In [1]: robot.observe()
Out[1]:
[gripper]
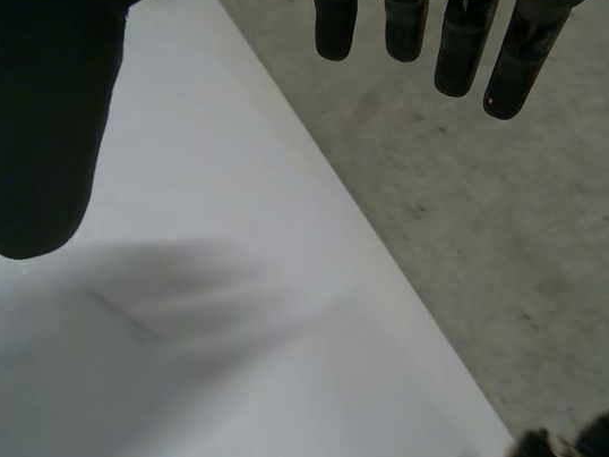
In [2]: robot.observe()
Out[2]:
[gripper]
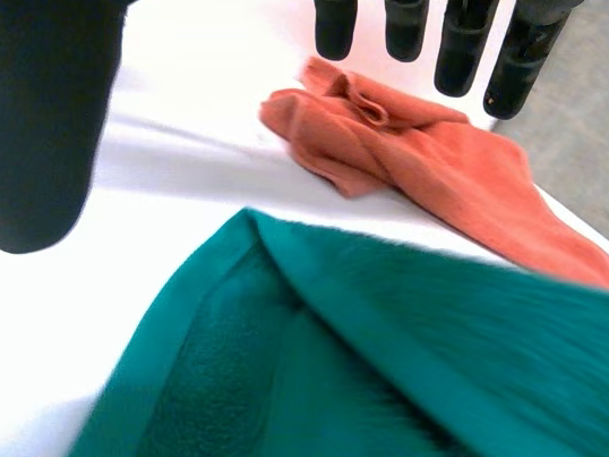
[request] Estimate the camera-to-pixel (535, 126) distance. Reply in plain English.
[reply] The distance between the lens and pixel (535, 126) is 806 millimetres.
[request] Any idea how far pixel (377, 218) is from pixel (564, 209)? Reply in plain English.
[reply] A straight line from pixel (377, 218) to pixel (564, 209) would be 501 millimetres long.
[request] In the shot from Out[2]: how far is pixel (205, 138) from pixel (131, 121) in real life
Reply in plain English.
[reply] The segment joining pixel (131, 121) and pixel (205, 138) has a length of 62 millimetres.
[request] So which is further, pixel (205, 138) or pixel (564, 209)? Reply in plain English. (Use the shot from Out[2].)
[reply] Comparing how far pixel (205, 138) and pixel (564, 209) are from the camera, the farther is pixel (564, 209).
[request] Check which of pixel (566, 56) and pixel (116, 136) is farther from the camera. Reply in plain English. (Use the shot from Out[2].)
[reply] Of pixel (566, 56) and pixel (116, 136), the one sitting further away is pixel (566, 56).
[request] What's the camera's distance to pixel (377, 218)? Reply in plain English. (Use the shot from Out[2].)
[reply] The distance from the camera to pixel (377, 218) is 387 millimetres.
